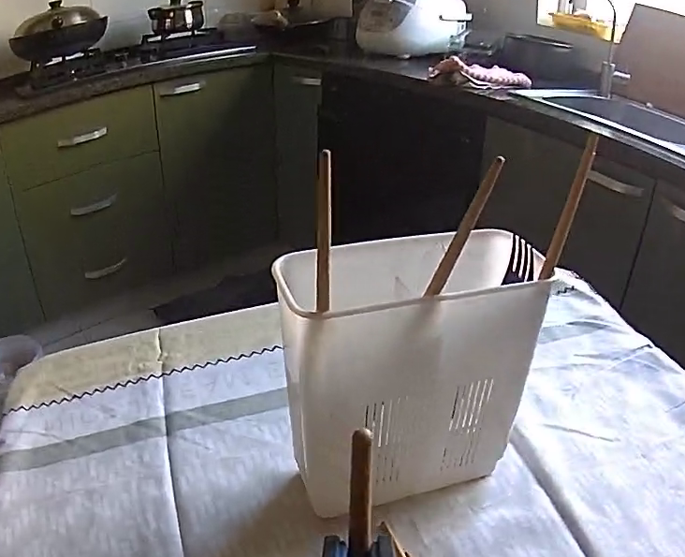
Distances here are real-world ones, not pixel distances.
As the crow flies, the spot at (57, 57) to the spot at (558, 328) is 1.7 m.
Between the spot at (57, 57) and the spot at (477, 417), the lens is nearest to the spot at (477, 417).
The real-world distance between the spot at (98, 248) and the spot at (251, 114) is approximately 0.6 m.
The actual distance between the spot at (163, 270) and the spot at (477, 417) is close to 1.7 m.
